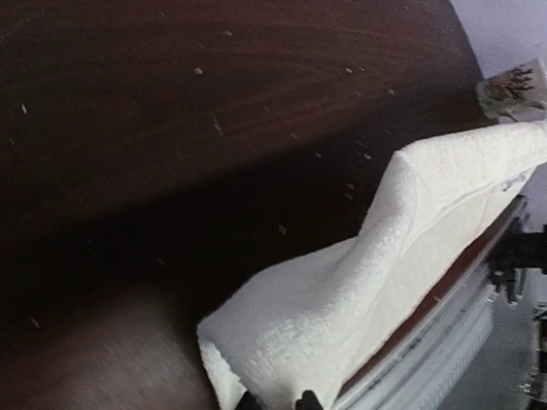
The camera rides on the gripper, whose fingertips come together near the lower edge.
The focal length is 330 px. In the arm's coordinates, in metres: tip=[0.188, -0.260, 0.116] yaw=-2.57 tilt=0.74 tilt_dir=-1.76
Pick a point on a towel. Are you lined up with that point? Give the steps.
Towel: pixel (298, 329)
Going straight down, the gripper lands at: (178, 333)
Offset right in the image ≈ 0.010 m
Offset up in the image ≈ 0.023 m
Image right, in the arm's axes = (cos(yaw), sin(yaw)) = (cos(-2.57), sin(-2.57)) = (-0.841, -0.541)
Image up, in the arm's axes = (-sin(yaw), cos(yaw)) = (0.541, -0.841)
Move = offset right × image right + offset up × image up = 0.010 × (-0.841, -0.541) + 0.023 × (0.541, -0.841) = (0.004, -0.025) m
New position = tip + move = (0.188, -0.260) + (0.004, -0.025) = (0.192, -0.285) m
Length of the move = √(0.004² + (-0.025)²) = 0.025 m
Lined up (within 0.02 m)? 0.025 ≥ 0.02, so no
